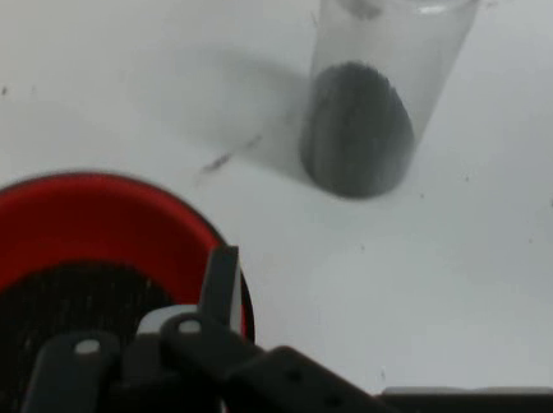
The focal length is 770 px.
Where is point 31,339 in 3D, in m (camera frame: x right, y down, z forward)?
(-0.110, 0.060, 0.353)

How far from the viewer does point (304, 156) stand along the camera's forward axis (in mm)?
423

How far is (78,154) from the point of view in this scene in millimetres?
430

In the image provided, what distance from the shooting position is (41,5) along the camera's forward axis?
47.0 centimetres

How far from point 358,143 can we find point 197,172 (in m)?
0.101

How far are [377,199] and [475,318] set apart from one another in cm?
8.2

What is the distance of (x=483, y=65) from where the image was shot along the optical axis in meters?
0.468

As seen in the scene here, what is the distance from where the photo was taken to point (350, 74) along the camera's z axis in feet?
1.086

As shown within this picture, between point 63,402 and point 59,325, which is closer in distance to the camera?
point 63,402

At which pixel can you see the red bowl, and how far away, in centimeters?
[30, 208], 35.9 centimeters

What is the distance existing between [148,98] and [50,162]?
6.6 centimetres

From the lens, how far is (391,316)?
399 mm

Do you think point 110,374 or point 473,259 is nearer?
point 110,374

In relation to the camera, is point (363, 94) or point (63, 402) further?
point (363, 94)

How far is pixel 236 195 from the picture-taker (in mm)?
423

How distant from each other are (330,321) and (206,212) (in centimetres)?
8.9

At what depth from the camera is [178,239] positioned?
36.1 centimetres

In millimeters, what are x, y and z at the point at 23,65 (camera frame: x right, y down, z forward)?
(-147, -82, 451)
